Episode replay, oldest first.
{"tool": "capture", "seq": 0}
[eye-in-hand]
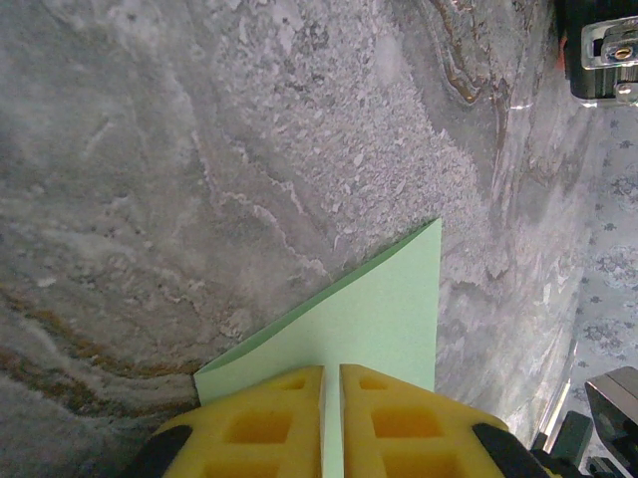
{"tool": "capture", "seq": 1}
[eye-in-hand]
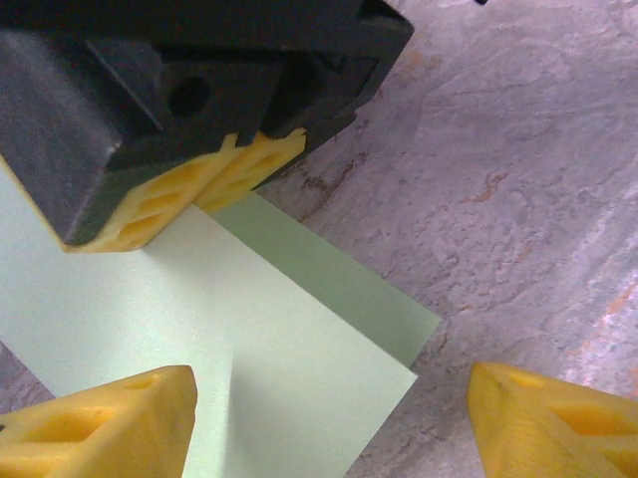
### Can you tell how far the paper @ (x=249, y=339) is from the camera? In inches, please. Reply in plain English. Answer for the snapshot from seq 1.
The depth is 4.0 inches.

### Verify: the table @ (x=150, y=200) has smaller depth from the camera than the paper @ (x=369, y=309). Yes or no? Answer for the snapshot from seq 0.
Yes.

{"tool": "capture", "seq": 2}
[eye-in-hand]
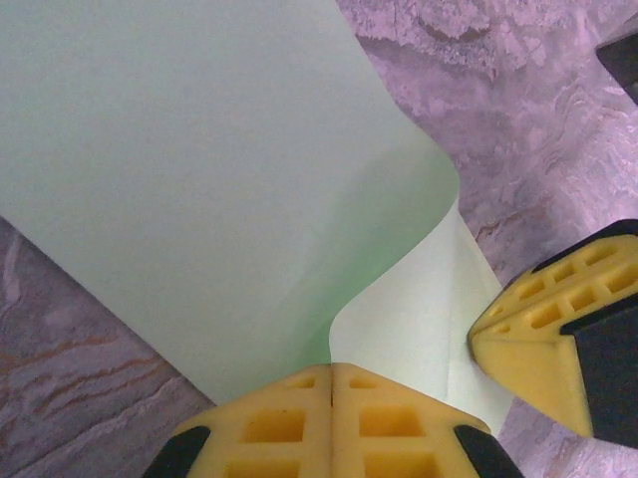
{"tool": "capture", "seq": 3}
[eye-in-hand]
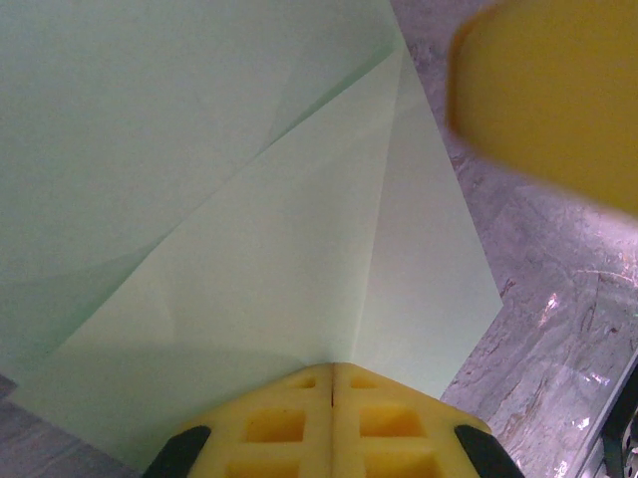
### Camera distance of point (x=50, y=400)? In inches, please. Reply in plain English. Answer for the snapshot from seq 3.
Roughly 2.4 inches.

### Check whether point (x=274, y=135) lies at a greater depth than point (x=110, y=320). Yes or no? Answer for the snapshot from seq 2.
Yes.

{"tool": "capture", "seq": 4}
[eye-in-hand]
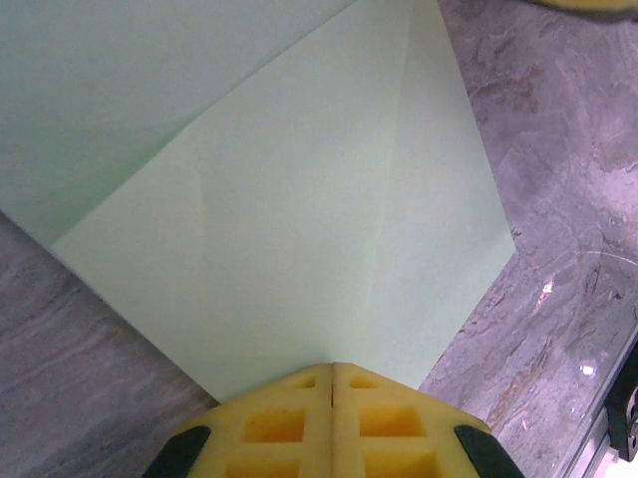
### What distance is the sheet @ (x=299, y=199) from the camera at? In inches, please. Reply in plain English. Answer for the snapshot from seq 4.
I'd estimate 3.2 inches.

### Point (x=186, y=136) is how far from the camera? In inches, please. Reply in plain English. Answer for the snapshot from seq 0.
Roughly 2.4 inches from the viewpoint.

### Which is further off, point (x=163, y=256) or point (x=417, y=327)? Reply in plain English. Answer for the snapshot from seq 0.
Point (x=417, y=327) is the more distant one.

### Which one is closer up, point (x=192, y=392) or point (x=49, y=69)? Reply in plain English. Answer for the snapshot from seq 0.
Point (x=49, y=69) is in front.

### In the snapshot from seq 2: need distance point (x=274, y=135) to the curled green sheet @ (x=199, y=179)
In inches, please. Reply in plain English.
My estimate is 0.9 inches.

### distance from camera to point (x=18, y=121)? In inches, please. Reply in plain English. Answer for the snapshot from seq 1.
2.5 inches from the camera.

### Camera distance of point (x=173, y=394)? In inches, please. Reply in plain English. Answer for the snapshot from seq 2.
About 3.5 inches.

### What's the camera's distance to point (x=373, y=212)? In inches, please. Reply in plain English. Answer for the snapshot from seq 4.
Roughly 3.7 inches from the viewpoint.

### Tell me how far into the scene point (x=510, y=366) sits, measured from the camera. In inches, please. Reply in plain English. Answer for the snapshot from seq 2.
5.0 inches.

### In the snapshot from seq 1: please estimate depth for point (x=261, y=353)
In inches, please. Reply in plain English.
The camera is 3.9 inches from point (x=261, y=353).

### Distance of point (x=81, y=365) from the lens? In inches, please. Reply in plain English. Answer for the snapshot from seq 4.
Depth: 2.4 inches.

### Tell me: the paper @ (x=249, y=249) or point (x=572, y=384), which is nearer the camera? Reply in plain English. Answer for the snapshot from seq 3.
It's the paper @ (x=249, y=249).

